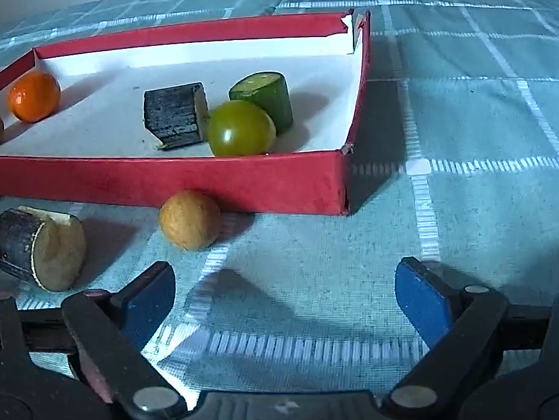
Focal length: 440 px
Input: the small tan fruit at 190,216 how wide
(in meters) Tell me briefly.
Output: About 0.026 m.
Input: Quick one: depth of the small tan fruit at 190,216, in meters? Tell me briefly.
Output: Approximately 0.177 m.
